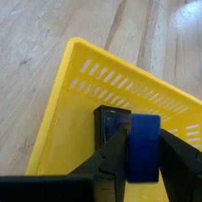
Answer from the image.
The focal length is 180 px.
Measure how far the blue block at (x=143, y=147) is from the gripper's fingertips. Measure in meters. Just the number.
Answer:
0.018
